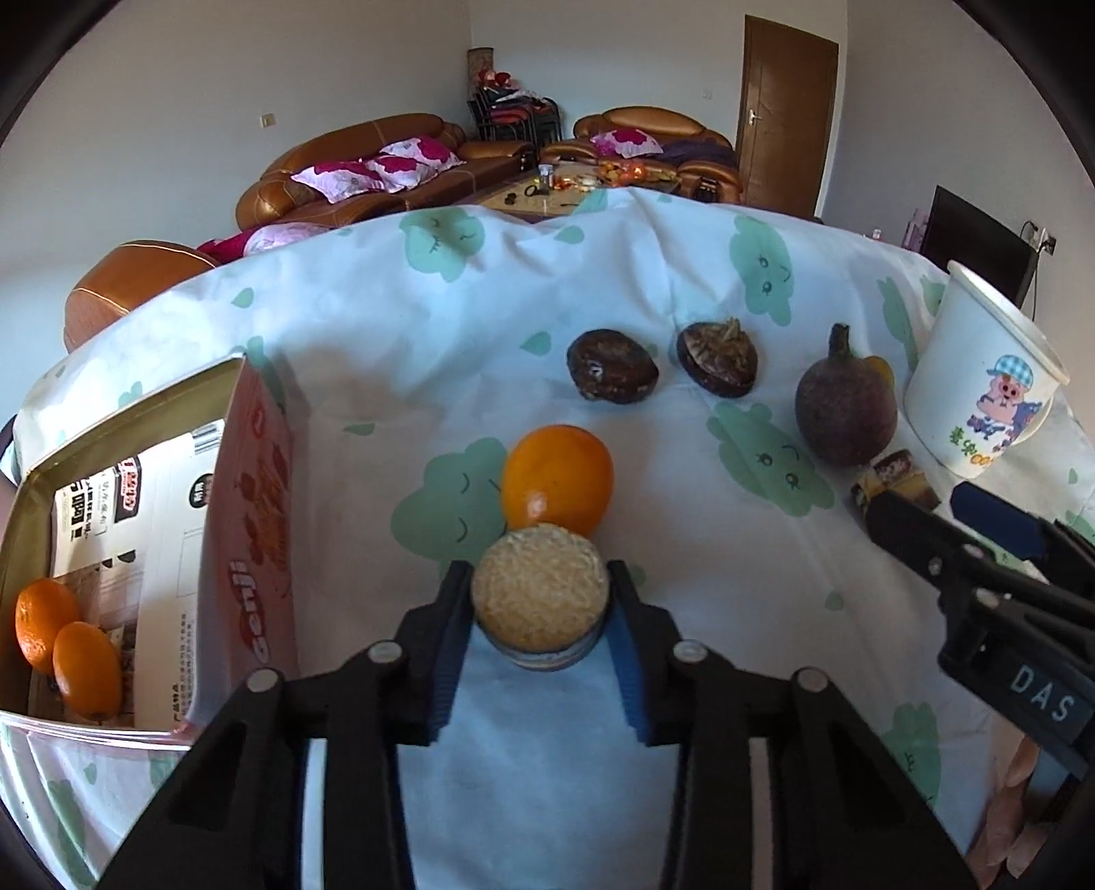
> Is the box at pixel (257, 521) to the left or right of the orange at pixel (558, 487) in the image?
left
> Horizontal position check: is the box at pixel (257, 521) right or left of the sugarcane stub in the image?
left
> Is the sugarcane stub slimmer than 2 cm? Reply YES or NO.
NO
